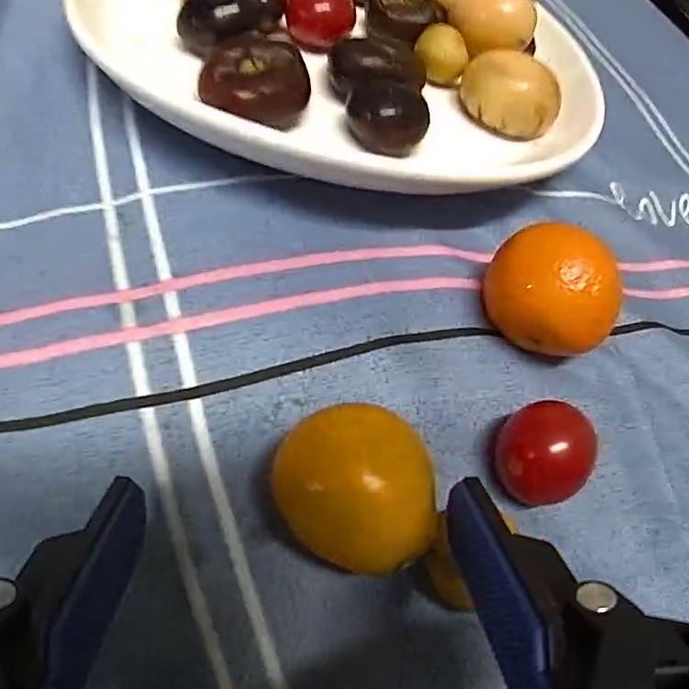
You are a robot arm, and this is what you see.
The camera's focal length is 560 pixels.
Guess how far the small brownish-yellow round fruit at column 494, row 12 is from the lens. (in cm) Reply in plain English. Answer: Along the camera's viewing axis, the small brownish-yellow round fruit at column 494, row 12 is 21.3 cm out.
Which has the lower depth value, the smooth round yellow-orange fruit at column 351, row 470 or the orange fruit at column 550, row 285? Reply in plain English. Answer: Of the smooth round yellow-orange fruit at column 351, row 470 and the orange fruit at column 550, row 285, nearest the camera position is the smooth round yellow-orange fruit.
What width must the gripper clear to close on the smooth round yellow-orange fruit at column 351, row 470, in cm? Reply in plain English. Answer: The real width of the smooth round yellow-orange fruit at column 351, row 470 is roughly 3.7 cm.
